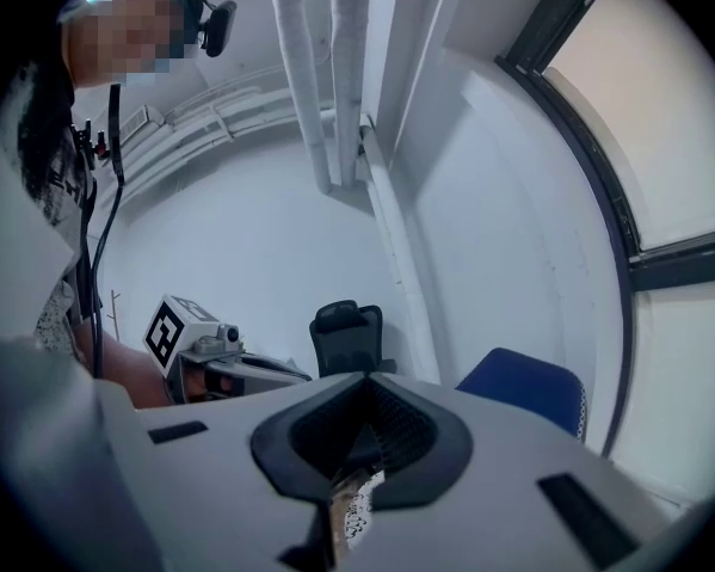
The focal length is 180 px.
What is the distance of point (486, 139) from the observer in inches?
15.17

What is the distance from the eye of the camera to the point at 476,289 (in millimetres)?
658

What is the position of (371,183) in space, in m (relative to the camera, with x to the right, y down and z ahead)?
(0.087, -0.649, 1.047)

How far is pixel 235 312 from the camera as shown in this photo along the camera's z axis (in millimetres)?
1295

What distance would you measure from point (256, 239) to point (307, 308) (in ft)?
2.36

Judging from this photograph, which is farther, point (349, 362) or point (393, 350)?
point (393, 350)

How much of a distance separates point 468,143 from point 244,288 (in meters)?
1.62

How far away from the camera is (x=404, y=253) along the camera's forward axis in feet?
2.79

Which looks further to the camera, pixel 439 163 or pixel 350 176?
pixel 350 176

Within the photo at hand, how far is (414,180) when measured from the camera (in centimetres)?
93.7

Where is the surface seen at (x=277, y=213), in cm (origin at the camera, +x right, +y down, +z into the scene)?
(-66.8, -60.6, 138.2)

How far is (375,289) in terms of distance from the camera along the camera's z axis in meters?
1.35

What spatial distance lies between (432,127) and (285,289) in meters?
1.34

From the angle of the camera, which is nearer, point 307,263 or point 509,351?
point 509,351

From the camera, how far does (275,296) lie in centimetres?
131.7

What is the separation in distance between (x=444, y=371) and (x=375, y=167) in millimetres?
1295

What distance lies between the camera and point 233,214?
4.499 feet

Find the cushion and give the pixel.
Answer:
(357,518)
